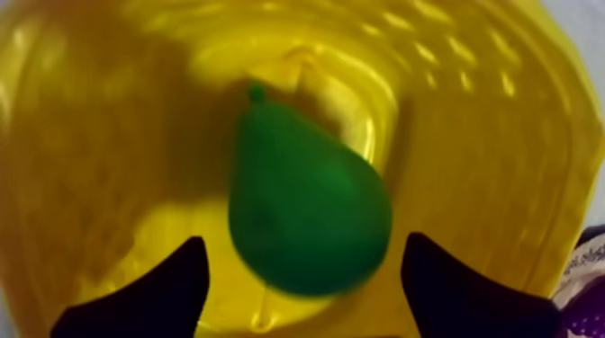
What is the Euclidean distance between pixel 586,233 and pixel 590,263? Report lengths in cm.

4.0

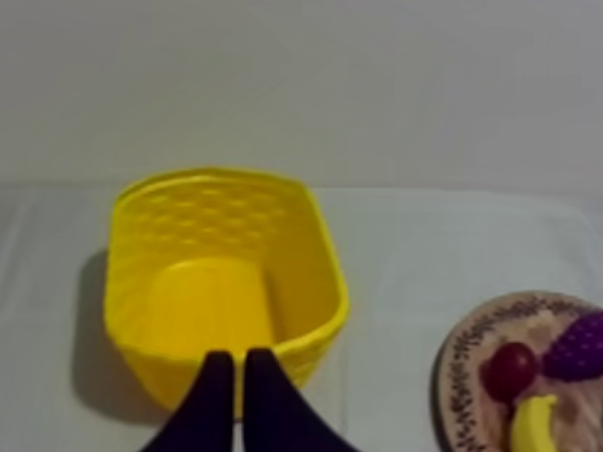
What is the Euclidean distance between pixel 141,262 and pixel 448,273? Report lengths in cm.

35.3

